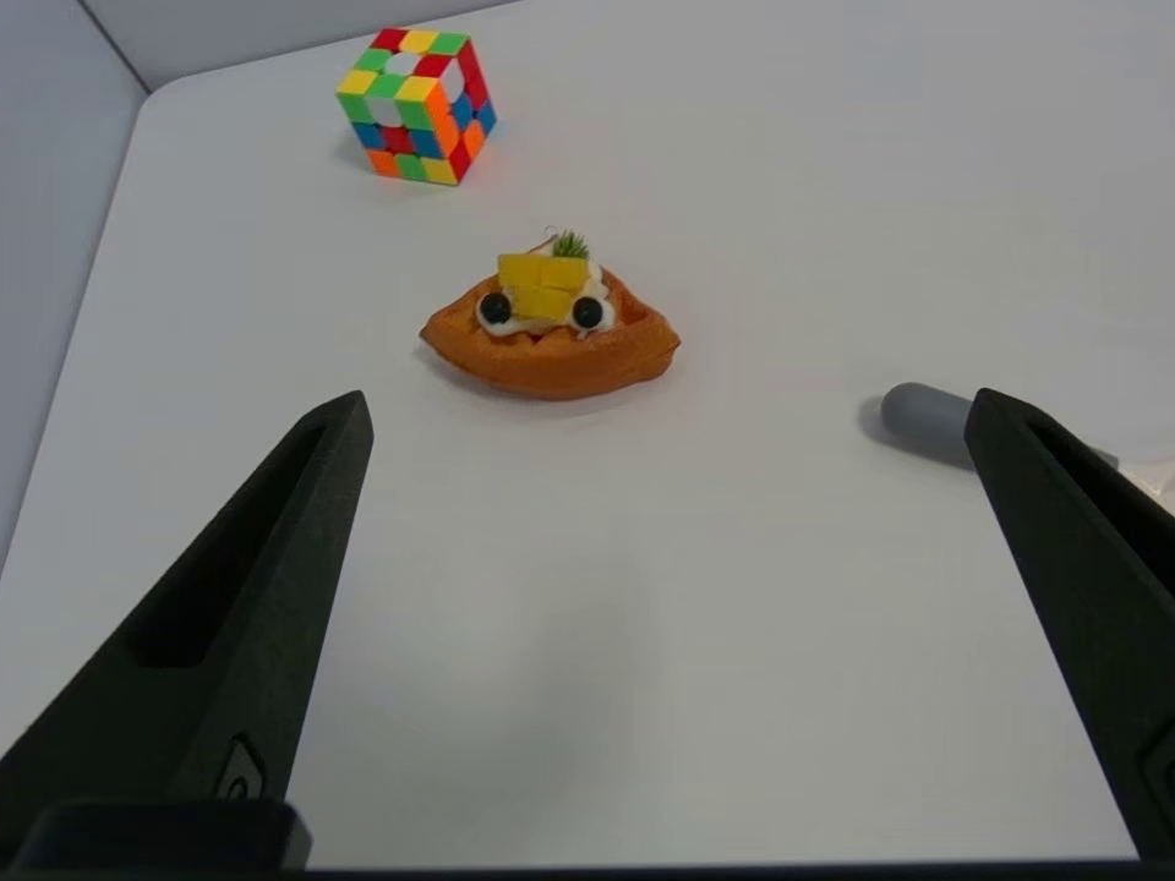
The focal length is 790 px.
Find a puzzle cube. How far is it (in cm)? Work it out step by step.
Position in the image: (415, 89)
Edges: (338, 100), (493, 111)
Apparent size = sqrt((493 - 338)^2 + (111 - 100)^2) = 155 px
Actual size ≈ 8.5 cm
Depth = focal length * actual size / apparent size = 790 * 8.5 / 155 = 43.3 cm
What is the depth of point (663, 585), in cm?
31.1
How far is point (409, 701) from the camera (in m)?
0.303
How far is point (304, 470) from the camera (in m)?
0.100
